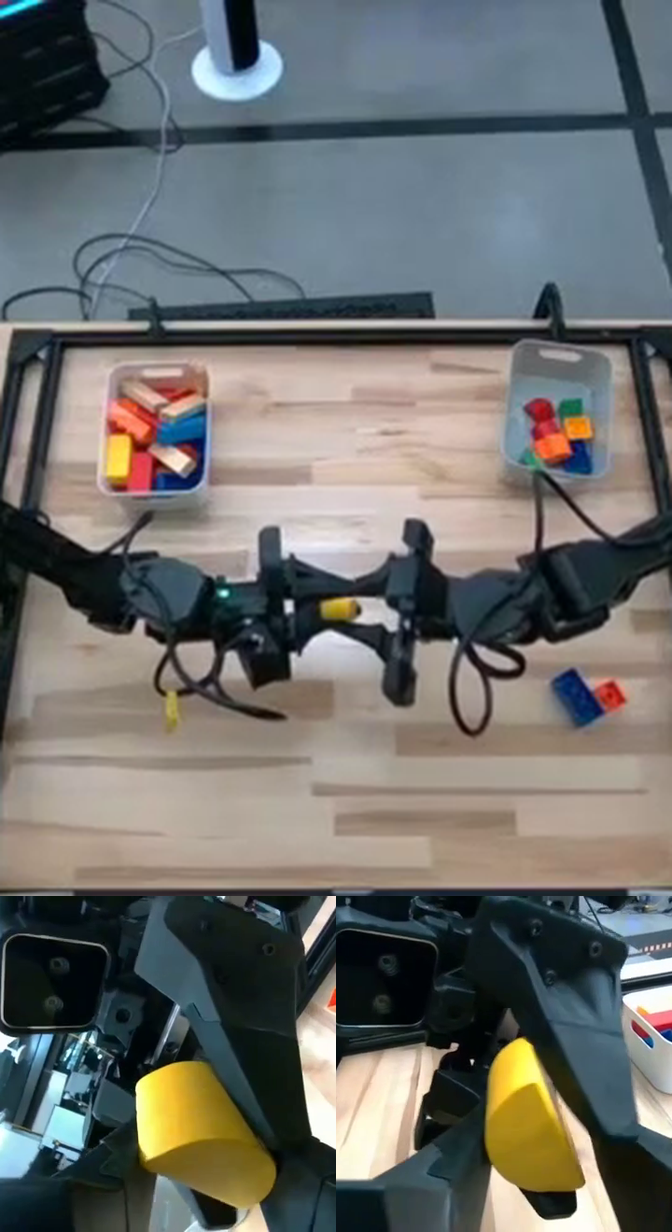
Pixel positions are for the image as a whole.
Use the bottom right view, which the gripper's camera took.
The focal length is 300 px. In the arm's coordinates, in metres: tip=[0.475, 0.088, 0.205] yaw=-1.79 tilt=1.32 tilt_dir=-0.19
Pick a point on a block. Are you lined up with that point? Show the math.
Block: at (525, 1115)
Going straight down, the gripper lands at: (545, 1117)
Error right in the picture ≈ -0.005 m
Error up in the picture ≈ -0.022 m
Picture right, in the arm's axes = (cos(yaw), sin(yaw)) = (cos(-1.79), sin(-1.79)) = (-0.217, -0.976)
Picture up, in the arm's axes = (-sin(yaw), cos(yaw)) = (0.976, -0.217)
Move = error right × picture right + error up × picture up = -0.005 × (-0.217, -0.976) + (-0.022) × (0.976, -0.217) = (-0.020, 0.010) m
New position = tip + move = (0.475, 0.088) + (-0.020, 0.010) = (0.455, 0.098) m
Length of the move = √((-0.020)² + 0.010²) = 0.022 m
Lined up (within 0.02 m)? 0.022 ≥ 0.02, so no
